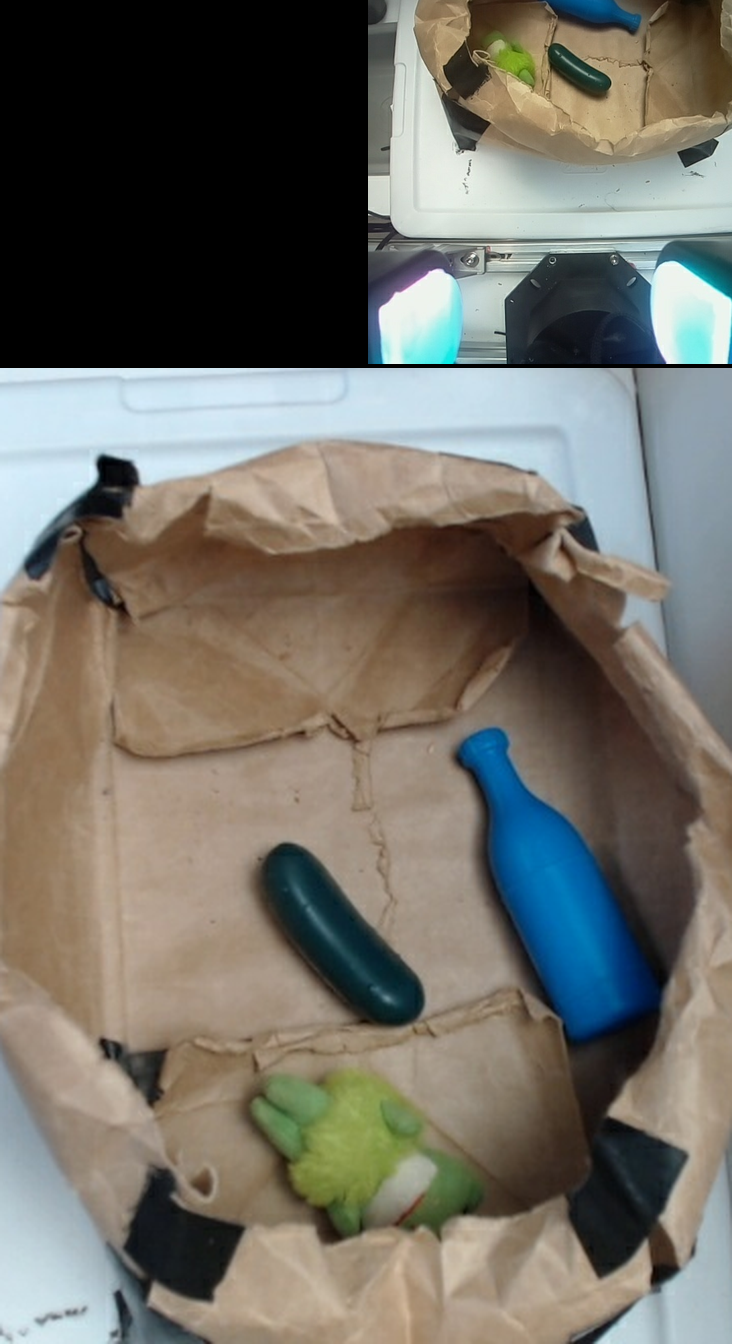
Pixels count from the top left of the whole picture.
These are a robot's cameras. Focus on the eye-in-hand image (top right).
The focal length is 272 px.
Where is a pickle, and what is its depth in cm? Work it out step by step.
Location: (579, 69)
Endpoints: (548, 51), (607, 91)
Apparent span = √((607 − 548)² + (91 − 51)²) = 71 px
Real span ≈ 7.4 cm
Distance = focal length × real span / apparent span = 272 × 7.4 / 71 = 28.3 cm
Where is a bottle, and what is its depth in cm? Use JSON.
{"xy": [587, 0], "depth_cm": 27.2}
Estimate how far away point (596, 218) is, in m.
0.284
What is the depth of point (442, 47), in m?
0.179
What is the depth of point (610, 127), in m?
0.292
